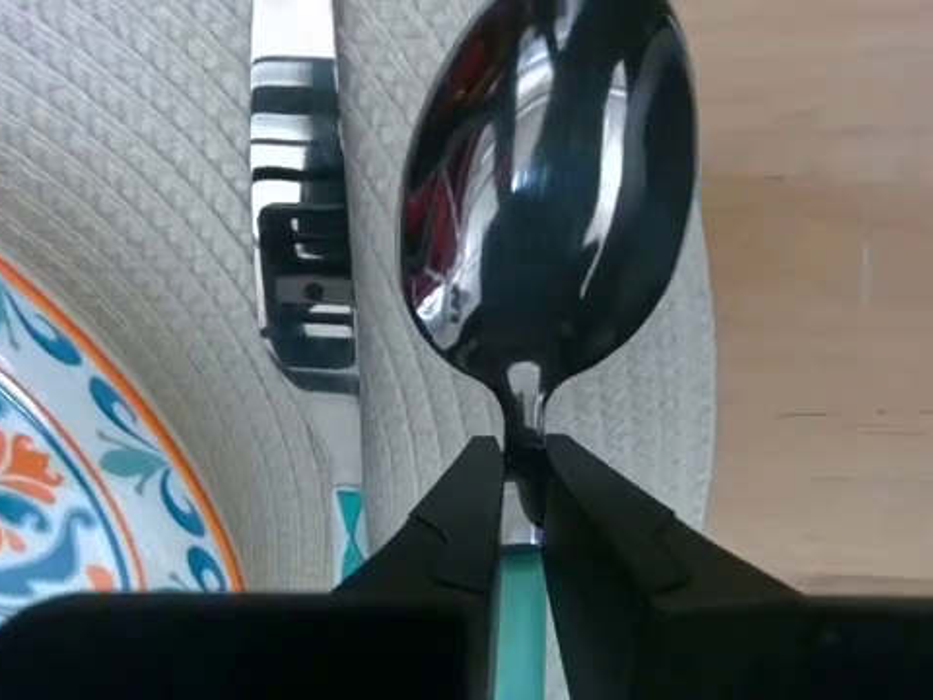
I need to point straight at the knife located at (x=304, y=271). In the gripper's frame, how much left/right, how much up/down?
The in-plane displacement from the gripper axis to the knife located at (x=304, y=271) amounts to 0.037 m left and 0.031 m up.
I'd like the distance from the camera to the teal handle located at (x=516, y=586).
Seen from the camera, the teal handle located at (x=516, y=586) lies at a depth of 0.093 m.
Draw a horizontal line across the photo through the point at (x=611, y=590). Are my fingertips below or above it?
The fingertips appear above the point at (x=611, y=590) in the photo.
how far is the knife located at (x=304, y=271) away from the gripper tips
The knife located at (x=304, y=271) sits 0.050 m from the gripper's fingertips.
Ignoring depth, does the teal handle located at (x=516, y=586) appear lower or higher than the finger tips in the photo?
In the photo, the teal handle located at (x=516, y=586) appears lower than the finger tips.
